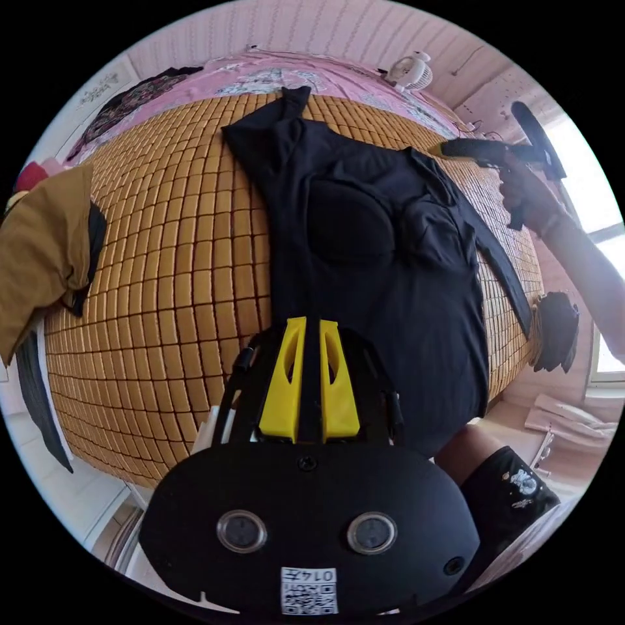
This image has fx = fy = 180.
Is the point at 176,385 nearer than 30 cm to the camera or not? Answer in JSON.
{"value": true}
how far apart the point at 378,265 and the point at 176,385
Give it in centimeters. Answer in JSON.
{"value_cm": 25.2}
Need depth of the point at 201,336 from the camera. Give it in centimeters. Answer in JSON.
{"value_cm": 16.0}
